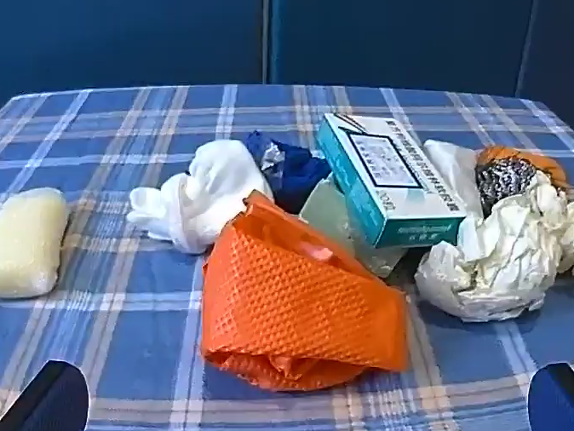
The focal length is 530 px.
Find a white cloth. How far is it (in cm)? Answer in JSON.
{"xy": [189, 209], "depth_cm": 27.9}
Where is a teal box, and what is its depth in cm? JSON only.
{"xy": [398, 198], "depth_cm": 24.8}
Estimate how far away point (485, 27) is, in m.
0.795
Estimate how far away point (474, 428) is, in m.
0.198
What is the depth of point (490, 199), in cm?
30.0
